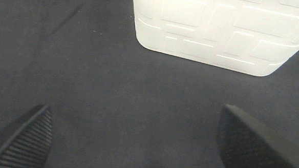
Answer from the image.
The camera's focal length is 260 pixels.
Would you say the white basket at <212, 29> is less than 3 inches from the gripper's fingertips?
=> no
